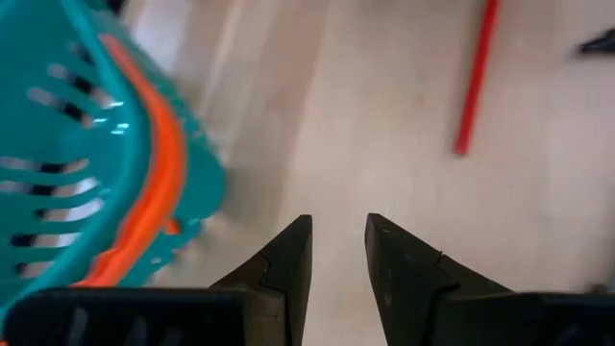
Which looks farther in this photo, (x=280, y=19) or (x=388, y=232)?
(x=280, y=19)

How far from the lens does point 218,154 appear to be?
230mm

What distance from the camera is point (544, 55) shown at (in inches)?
6.60

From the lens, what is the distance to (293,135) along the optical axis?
0.693 ft

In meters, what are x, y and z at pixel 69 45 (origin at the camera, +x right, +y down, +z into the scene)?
(-0.207, -0.112, 0.265)

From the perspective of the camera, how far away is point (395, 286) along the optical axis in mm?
77

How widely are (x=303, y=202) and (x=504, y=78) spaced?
0.14m

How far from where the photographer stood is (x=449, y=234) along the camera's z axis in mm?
162

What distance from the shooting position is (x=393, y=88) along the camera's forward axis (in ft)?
0.64

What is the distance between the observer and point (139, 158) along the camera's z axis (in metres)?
0.12

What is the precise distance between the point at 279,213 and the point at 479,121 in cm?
12.9

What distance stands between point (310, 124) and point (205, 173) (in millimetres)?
75

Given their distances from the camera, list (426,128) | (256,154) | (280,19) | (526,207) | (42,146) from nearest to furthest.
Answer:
(526,207) → (426,128) → (256,154) → (280,19) → (42,146)

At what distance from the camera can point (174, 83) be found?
268mm

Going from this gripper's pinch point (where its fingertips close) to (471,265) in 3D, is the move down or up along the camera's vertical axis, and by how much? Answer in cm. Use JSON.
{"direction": "down", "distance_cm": 2.5}

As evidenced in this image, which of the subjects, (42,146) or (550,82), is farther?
(42,146)

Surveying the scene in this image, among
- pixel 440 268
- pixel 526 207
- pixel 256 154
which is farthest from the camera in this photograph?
pixel 256 154

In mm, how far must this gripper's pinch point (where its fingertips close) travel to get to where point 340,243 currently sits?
74

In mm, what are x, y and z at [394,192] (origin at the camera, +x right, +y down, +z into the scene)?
(48, 9, 177)

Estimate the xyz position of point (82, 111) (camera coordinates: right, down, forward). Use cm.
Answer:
(-21.2, -6.0, 28.7)

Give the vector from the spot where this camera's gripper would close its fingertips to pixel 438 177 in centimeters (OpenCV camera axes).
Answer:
(6.1, -1.9, 6.1)

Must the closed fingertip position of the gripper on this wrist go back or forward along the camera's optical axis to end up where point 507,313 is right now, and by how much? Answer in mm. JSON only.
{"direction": "back", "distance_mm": 69}

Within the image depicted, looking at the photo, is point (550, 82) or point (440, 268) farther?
point (550, 82)

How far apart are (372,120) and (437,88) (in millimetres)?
42

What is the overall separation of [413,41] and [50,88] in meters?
0.30

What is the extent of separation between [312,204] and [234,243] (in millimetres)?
59

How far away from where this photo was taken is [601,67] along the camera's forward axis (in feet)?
0.51
